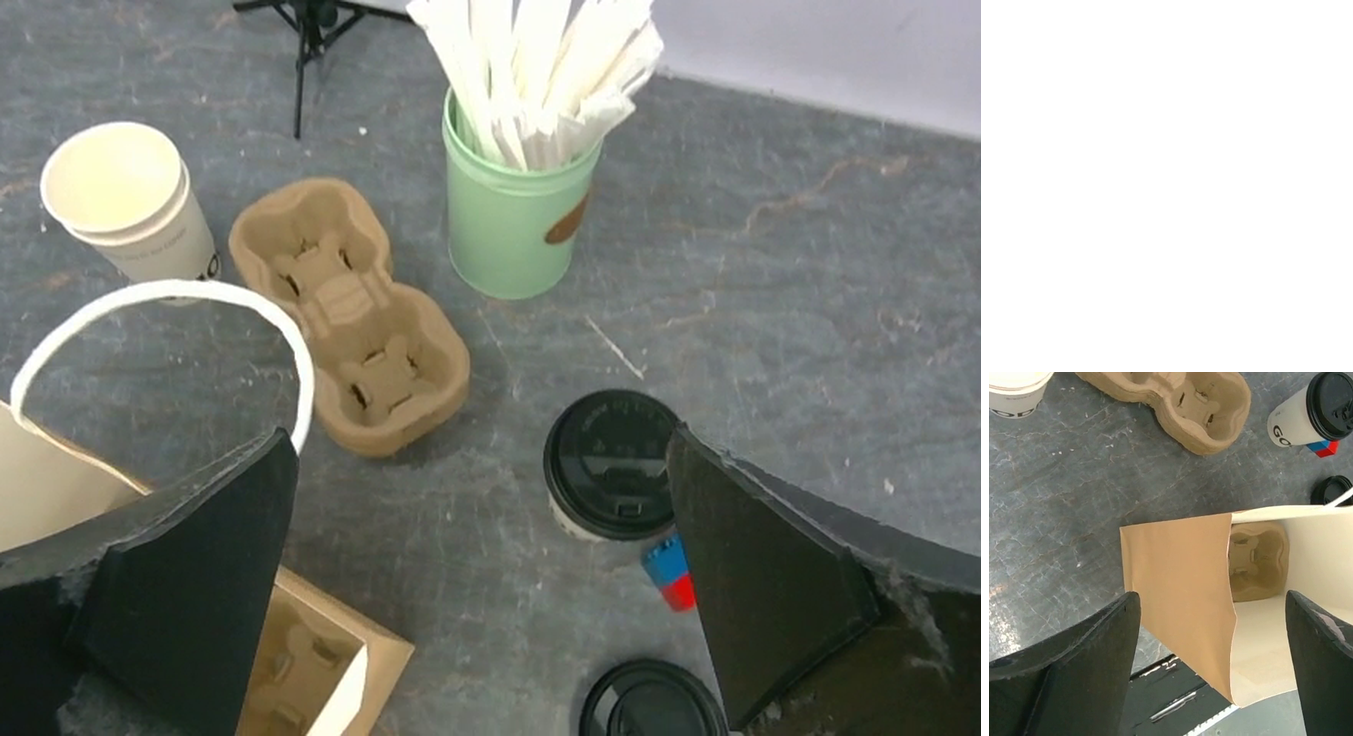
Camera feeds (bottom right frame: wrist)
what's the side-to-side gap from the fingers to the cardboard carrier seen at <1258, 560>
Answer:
Right by 6.5 cm.
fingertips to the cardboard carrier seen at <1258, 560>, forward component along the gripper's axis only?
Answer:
About 22.0 cm.
